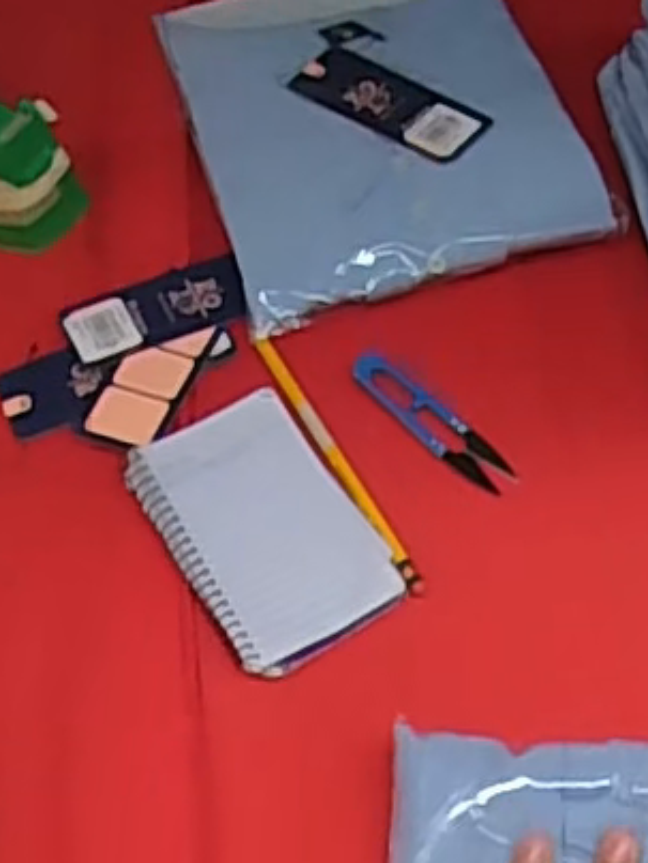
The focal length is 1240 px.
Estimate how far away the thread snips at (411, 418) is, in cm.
63.3
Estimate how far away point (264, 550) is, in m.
0.588
